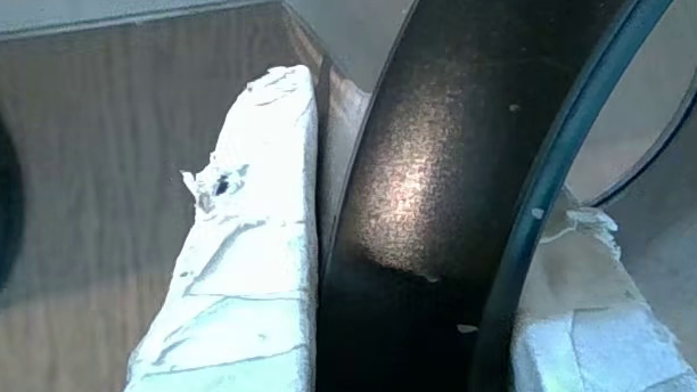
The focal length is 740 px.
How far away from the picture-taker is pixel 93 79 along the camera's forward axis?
48.1cm

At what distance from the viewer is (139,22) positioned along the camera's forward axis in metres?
0.482

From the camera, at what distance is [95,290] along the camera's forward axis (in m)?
0.503

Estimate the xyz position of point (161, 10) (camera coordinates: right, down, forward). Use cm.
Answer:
(-12.7, -12.5, 48.4)

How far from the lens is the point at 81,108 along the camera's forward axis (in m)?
0.483

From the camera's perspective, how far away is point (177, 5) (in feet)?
1.591

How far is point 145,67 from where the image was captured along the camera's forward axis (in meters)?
0.487

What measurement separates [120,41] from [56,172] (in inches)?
3.85

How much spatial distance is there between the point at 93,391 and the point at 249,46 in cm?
26.3

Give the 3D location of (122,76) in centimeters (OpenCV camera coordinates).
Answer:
(-15.3, -8.0, 48.5)

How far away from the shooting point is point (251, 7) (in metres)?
0.496

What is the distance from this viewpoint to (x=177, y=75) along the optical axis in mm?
492

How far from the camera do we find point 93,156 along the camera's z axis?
0.489m

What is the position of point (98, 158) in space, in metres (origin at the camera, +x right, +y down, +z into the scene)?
(-0.170, -0.025, 0.490)
